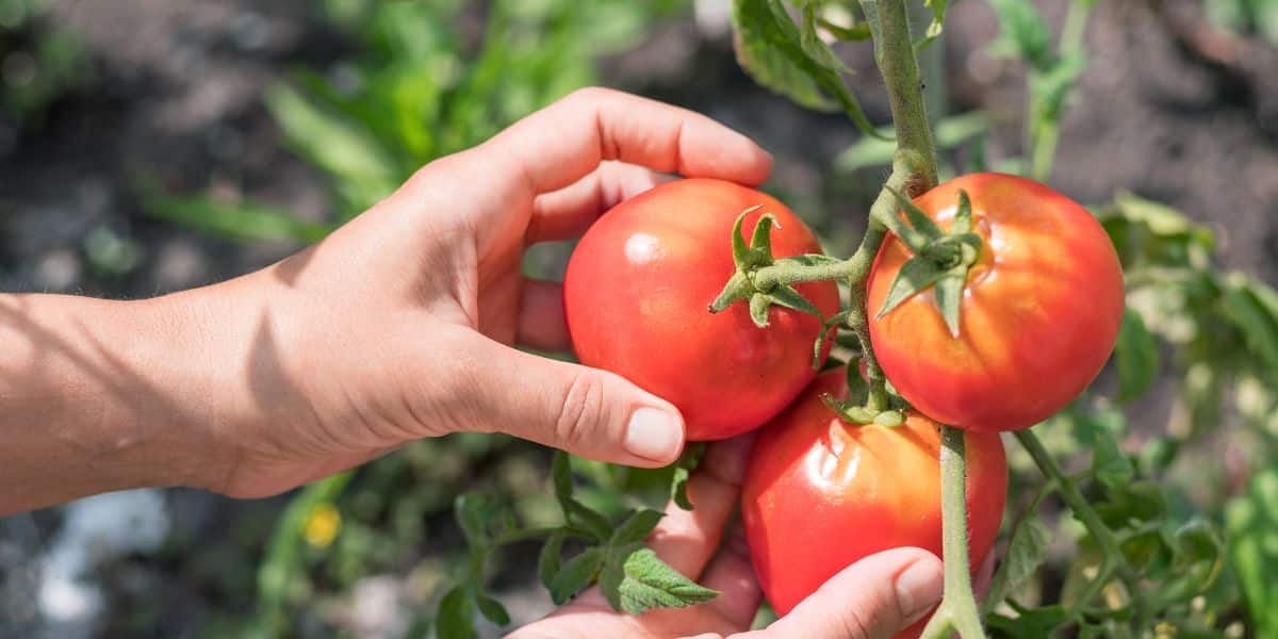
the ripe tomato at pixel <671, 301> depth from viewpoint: 469 millimetres.
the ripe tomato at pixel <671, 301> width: 70 millimetres.
